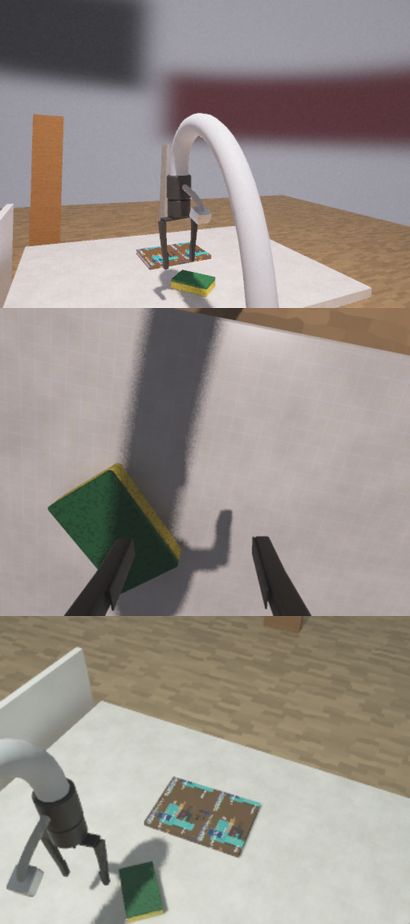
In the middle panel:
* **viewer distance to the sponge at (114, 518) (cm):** 23
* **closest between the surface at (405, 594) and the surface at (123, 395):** surface at (123, 395)
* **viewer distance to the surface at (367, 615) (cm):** 28
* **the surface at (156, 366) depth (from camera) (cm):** 22
